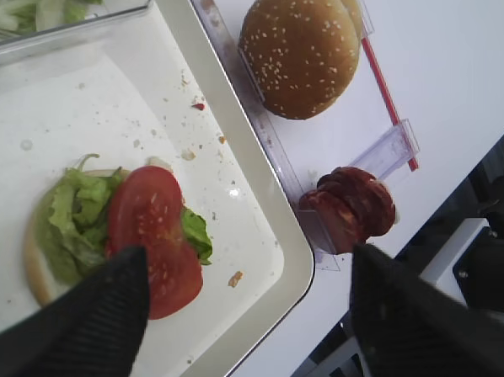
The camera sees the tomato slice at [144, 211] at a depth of 218mm.
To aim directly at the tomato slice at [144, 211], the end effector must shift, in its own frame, down.
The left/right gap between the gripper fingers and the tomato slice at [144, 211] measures 55mm to the left.
